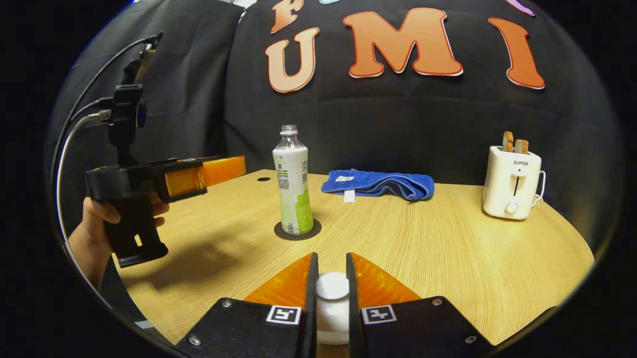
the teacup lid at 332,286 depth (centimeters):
11
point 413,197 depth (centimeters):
40
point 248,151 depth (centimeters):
87
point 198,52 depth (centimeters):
66
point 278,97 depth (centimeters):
68
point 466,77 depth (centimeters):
31
